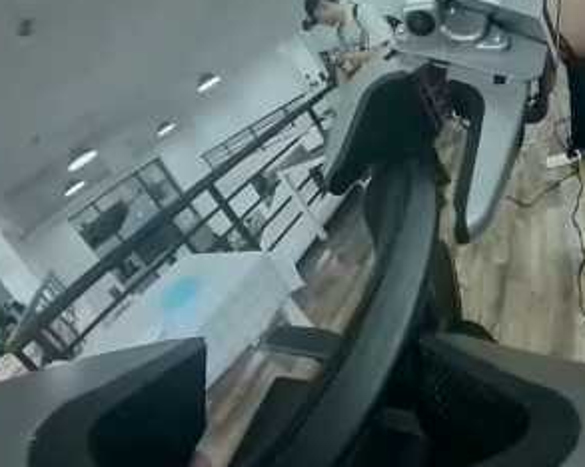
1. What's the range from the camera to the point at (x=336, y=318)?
176.5 cm
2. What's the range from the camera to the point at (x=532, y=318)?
104.6 cm
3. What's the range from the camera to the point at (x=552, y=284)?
107.6 cm
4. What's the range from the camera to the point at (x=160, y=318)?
116.0 cm
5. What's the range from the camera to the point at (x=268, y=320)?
115.9 cm
